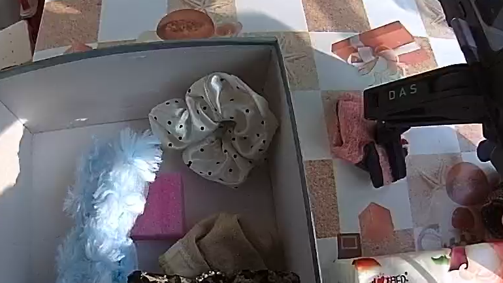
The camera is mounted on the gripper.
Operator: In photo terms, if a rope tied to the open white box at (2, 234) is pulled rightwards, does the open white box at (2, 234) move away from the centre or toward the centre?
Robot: toward the centre
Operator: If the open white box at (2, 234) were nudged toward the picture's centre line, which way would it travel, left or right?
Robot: right
